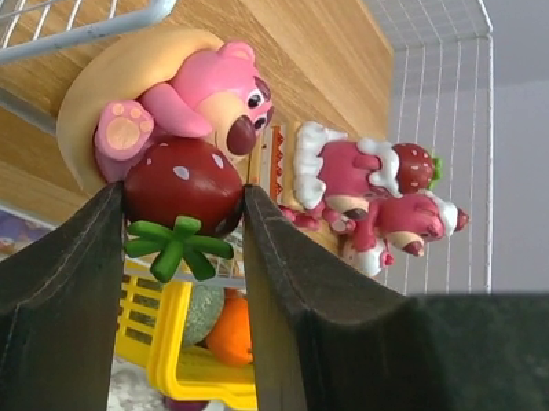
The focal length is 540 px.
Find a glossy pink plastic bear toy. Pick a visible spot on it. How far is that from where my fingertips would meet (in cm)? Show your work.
Where the fingertips would meet: at (184, 196), depth ≈ 14.9 cm
Glossy pink plastic bear toy: at (218, 98), depth ≈ 15.1 cm
Ahead = object depth - fingertip depth = 15.1 - 14.9 = 0.2 cm
Right of the fingertips ≈ 0.9 cm
Down from the fingertips ≈ -2.7 cm
Total distance = √(ahead² + right² + down²) = √(0.2² + 0.9² + (-2.7)²) = 2.9 cm
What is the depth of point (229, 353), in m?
0.626
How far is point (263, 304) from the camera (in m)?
0.088
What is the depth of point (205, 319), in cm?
58.8
